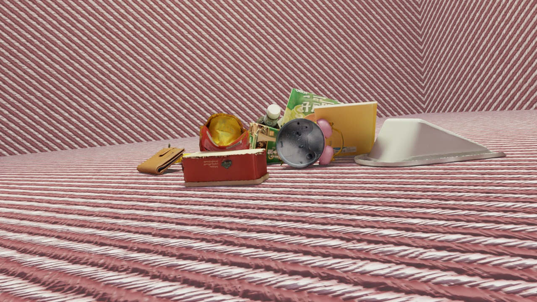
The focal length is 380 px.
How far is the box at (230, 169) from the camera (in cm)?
80.4
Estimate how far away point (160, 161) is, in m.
1.067
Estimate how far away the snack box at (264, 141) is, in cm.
104.8
